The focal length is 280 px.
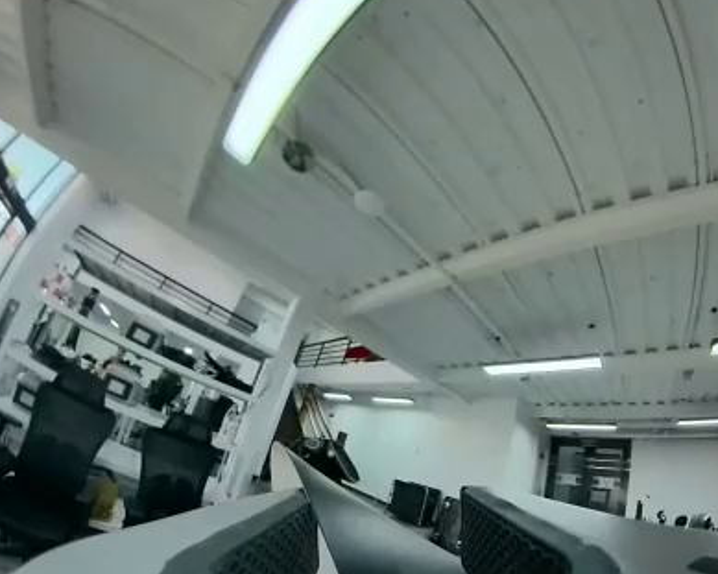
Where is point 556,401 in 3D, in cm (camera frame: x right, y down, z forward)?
(337.3, 180.5, 375.7)

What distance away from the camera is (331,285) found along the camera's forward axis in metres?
3.155

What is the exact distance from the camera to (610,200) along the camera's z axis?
4.260ft

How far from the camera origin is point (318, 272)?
3.025 meters

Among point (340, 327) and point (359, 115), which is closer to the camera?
point (359, 115)

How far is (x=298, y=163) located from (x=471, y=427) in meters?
4.596

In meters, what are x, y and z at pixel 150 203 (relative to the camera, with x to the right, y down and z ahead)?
(-1.977, -0.878, 2.414)

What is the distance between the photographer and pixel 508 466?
10.824ft

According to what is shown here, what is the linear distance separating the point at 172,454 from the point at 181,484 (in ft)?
0.651

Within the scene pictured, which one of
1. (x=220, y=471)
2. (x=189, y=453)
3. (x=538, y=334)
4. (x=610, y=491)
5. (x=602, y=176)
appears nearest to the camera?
(x=602, y=176)

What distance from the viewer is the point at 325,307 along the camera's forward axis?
10.710ft

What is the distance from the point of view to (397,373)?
4819mm

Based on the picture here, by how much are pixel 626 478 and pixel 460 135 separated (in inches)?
241.33

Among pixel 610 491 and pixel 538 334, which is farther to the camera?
pixel 610 491

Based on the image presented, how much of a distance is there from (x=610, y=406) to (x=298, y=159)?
17.633ft

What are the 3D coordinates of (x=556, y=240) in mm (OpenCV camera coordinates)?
(1196, -340, 1511)

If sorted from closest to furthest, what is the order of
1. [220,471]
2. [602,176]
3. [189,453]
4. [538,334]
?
[602,176] → [189,453] → [220,471] → [538,334]

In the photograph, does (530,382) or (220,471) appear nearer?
(220,471)

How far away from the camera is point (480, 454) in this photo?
12.150 feet

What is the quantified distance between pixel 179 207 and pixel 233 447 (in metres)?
2.282

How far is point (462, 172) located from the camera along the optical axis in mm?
1622

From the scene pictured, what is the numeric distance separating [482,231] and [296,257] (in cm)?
183.8

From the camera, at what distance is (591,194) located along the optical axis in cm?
134.2
